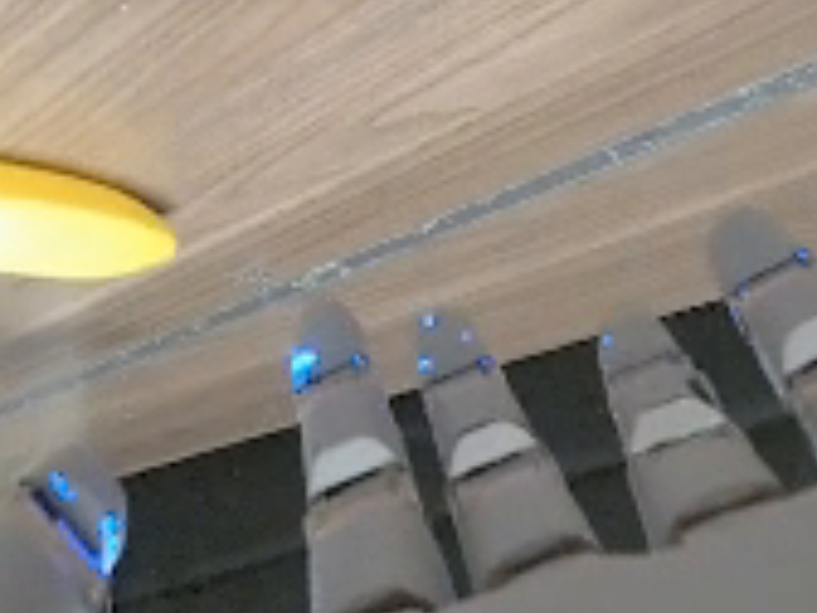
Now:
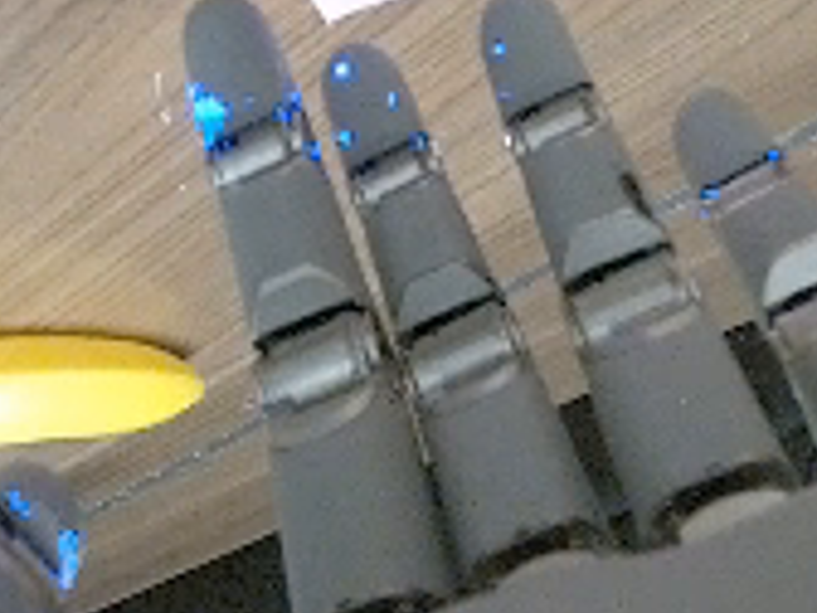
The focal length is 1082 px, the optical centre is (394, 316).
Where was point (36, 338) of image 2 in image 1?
out of view
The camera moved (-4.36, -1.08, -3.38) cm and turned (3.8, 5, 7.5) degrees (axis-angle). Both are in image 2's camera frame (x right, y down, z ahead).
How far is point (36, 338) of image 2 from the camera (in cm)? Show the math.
Same point in image 1: out of view, so can't triangulate
Depth ≈ 39.3 cm
